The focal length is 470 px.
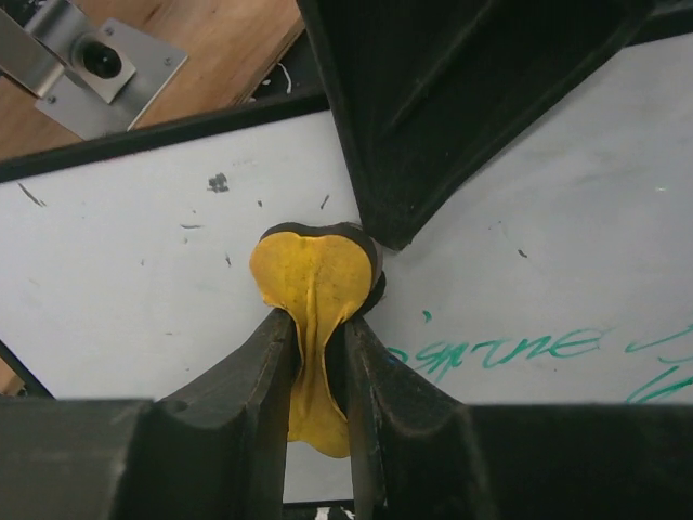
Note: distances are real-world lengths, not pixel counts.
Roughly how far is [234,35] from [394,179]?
29.8 cm

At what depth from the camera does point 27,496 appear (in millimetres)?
28

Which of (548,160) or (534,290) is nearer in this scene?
(548,160)

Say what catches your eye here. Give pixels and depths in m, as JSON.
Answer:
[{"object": "whiteboard", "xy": [112, 282], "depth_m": 0.157}]

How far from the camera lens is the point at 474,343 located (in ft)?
0.552

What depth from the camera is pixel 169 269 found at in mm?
152

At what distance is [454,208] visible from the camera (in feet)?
0.442

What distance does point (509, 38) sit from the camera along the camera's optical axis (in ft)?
0.311

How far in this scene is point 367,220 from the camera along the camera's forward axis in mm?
130

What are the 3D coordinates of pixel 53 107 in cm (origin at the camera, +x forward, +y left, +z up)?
(36.6, 23.7, 12.3)

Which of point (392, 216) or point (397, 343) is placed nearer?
point (392, 216)

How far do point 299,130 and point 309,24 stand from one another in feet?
0.110

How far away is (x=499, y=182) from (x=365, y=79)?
4.9 cm

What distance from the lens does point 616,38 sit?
90 mm

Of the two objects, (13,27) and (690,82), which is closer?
(690,82)

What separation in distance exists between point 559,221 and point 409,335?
0.062 meters

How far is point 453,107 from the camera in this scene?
0.106 m

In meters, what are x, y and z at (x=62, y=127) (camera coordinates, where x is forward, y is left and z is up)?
(0.360, 0.227, 0.106)
